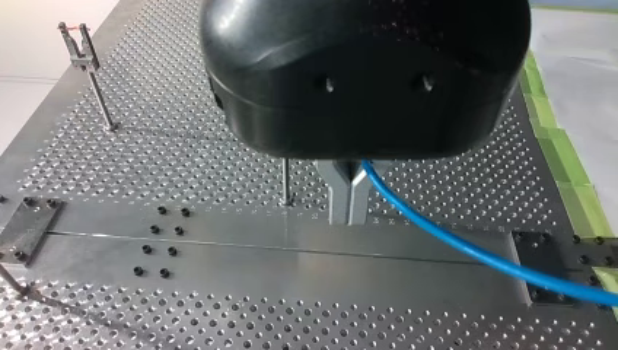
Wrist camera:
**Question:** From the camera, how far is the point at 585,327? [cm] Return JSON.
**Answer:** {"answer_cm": 48.3}

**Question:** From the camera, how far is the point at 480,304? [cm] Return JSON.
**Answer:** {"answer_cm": 49.9}

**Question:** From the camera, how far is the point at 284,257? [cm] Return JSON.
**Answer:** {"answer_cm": 53.2}

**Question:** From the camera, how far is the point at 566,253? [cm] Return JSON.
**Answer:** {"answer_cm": 54.6}

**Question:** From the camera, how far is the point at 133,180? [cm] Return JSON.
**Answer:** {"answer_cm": 60.9}

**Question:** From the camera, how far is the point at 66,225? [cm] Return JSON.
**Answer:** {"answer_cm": 55.4}

